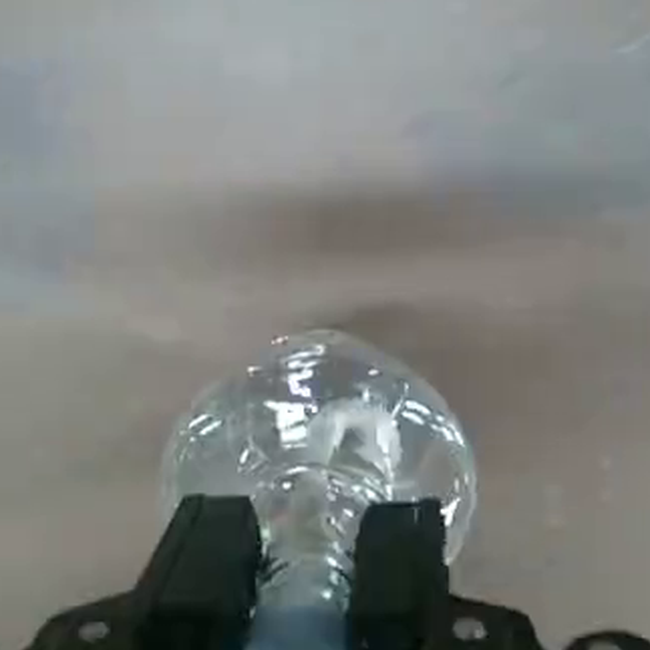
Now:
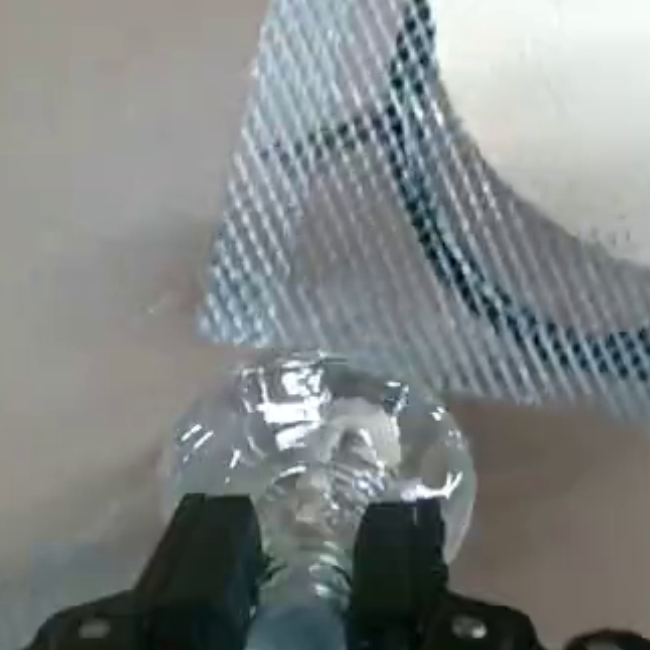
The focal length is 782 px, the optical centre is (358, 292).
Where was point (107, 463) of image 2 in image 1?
out of view
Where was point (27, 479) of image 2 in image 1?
out of view
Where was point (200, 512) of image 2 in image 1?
on the gripper
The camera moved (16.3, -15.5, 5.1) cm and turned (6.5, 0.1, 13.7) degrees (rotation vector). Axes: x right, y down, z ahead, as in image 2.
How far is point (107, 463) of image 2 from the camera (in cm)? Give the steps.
In image 1: out of view, so can't triangulate
Depth: about 24.5 cm
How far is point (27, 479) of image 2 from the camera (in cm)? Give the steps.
In image 1: out of view, so can't triangulate
Depth: about 24.4 cm
